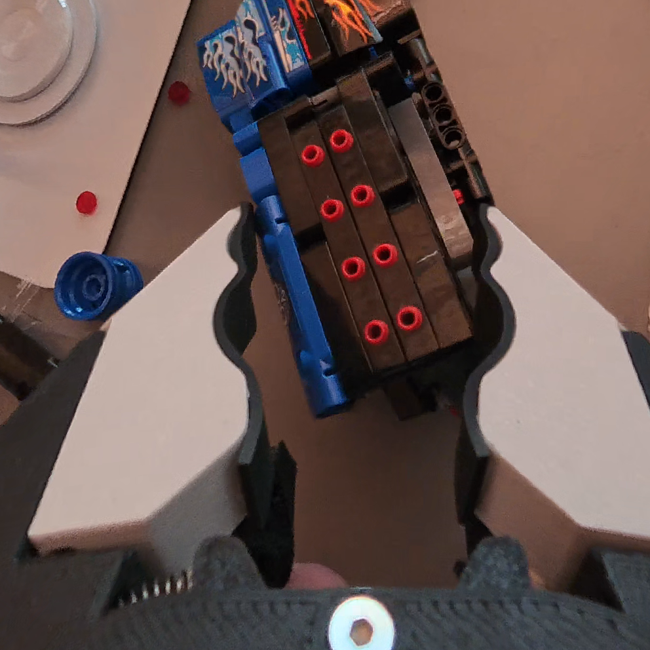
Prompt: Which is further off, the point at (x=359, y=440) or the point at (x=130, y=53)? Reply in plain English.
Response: The point at (x=130, y=53) is deeper.

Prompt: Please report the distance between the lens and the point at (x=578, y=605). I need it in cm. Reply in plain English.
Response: Estimated at 5.3 centimetres.

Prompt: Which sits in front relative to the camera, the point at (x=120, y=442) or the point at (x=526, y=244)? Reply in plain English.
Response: The point at (x=120, y=442), by the look of it.

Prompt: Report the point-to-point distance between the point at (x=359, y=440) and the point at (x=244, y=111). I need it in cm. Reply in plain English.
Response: approx 12.9 centimetres

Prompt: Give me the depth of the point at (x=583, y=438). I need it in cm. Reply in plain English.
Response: Estimated at 7.2 centimetres.

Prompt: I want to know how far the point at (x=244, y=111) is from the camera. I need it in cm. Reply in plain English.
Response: It's 16.1 centimetres away.

